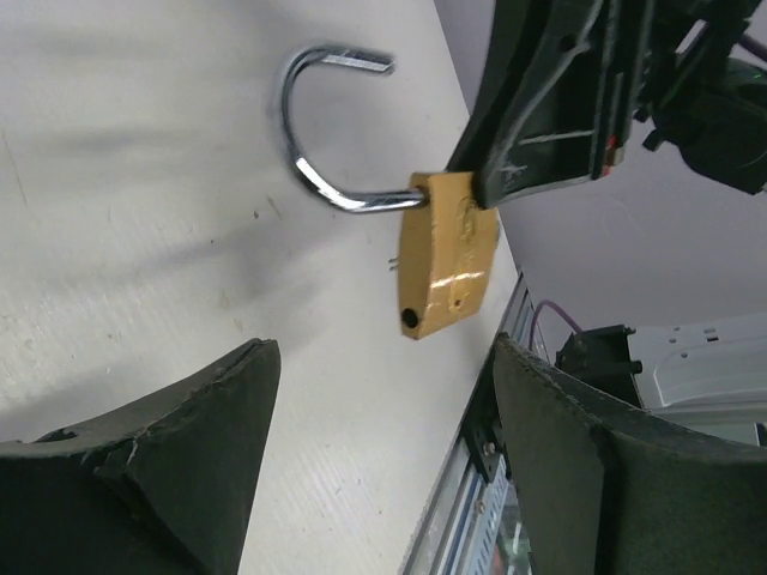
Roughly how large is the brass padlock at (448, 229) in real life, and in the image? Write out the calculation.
Actual span ≈ 6.4 cm
Edges: (448, 174), (448, 325)
Apparent span = 325 - 174 = 151 px
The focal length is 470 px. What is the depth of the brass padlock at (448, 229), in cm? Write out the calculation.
Distance from the camera = focal length × actual span / apparent span = 470 × 6.4 / 151 = 19.9 cm
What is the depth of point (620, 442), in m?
0.07
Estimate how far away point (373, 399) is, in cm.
30.6
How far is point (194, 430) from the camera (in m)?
0.09
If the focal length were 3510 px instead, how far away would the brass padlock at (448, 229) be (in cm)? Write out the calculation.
Distance from the camera = focal length × actual span / apparent span = 3510 × 6.4 / 151 = 148.8 cm
